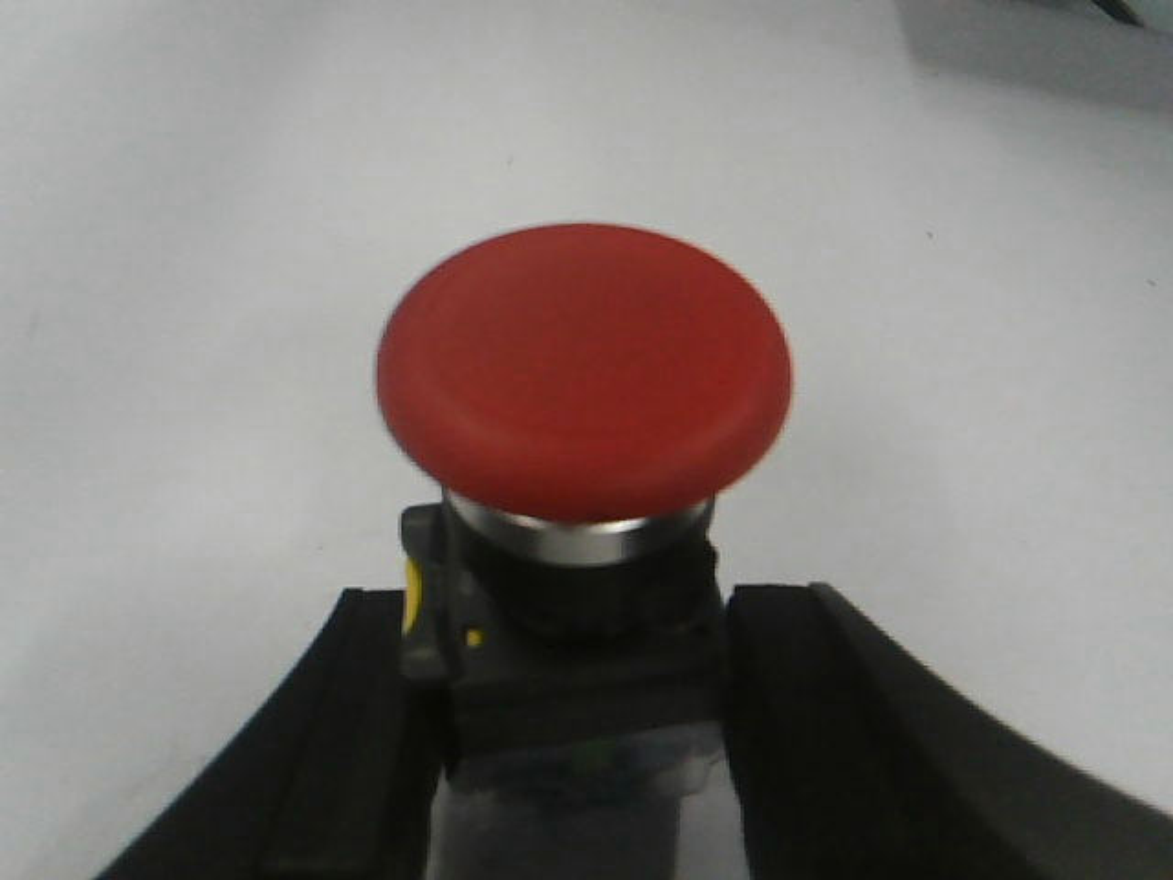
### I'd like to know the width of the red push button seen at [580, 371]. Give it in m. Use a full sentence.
To fit around the red push button seen at [580, 371], the fingers should spread 0.037 m.

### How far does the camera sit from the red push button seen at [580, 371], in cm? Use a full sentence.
Along the camera's viewing axis, the red push button seen at [580, 371] is 8.1 cm out.

